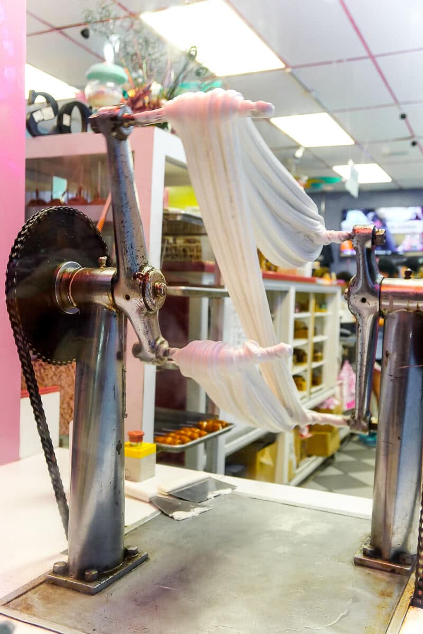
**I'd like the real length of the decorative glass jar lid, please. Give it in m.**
Roughly 0.15 m.

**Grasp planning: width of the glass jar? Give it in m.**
0.18 m

